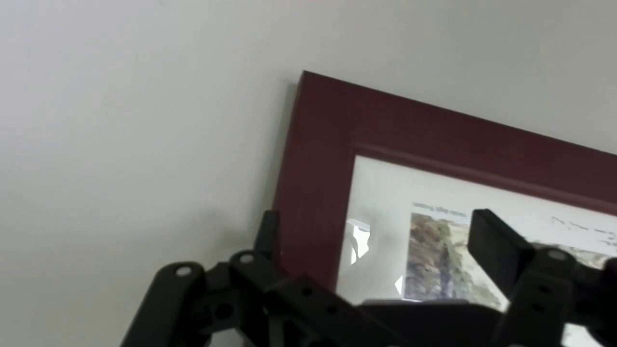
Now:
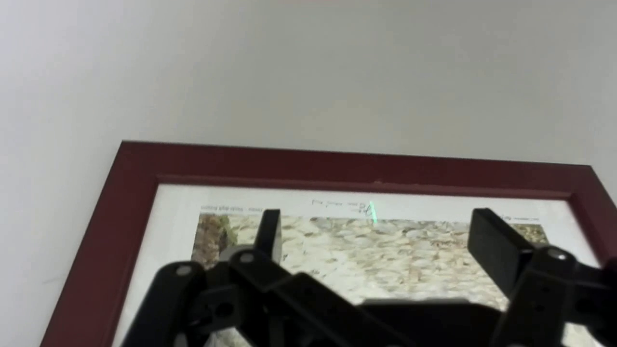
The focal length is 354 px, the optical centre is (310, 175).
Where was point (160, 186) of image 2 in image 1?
[357, 159]
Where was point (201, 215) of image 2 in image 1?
[414, 216]
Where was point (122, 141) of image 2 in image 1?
[304, 72]
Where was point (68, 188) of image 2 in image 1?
[220, 133]
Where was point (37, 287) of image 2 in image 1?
hidden
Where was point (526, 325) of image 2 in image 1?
on the gripper
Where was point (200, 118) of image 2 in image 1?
[402, 46]
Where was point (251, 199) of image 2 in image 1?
[475, 201]
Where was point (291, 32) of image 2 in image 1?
out of view
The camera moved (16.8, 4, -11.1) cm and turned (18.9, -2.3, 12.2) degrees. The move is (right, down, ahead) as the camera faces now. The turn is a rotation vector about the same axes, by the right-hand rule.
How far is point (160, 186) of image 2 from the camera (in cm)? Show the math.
Match in image 1: (357, 159)
Lens distortion: small
Without the rotation = (357, 159) rotated by (-18.9, 2.3, -12.2) degrees = (382, 266)
Parallax in x = 382 − 160 = 222 px
Pixels from centre = 382 − 310 = 72 px
Depth = (focal length × move right − pixels from centre × move ahead) ÷ parallax = (354 × 16.8 − 72 × (-11.1)) ÷ 222 = (5947.2 − (-799.2)) ÷ 222 = 6746.4 ÷ 222 = 30.4 cm
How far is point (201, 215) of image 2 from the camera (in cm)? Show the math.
Match in image 1: (414, 216)
Lens distortion: small
Without the rotation = (414, 216) rotated by (-18.9, 2.3, -12.2) degrees = (460, 316)
Parallax in x = 460 − 201 = 259 px
Pixels from centre = 460 − 310 = 150 px
Depth = (focal length × move right − pixels from centre × move ahead) ÷ parallax = (354 × 16.8 − 150 × (-11.1)) ÷ 259 = (5947.2 − (-1665)) ÷ 259 = 7612.2 ÷ 259 = 29.4 cm
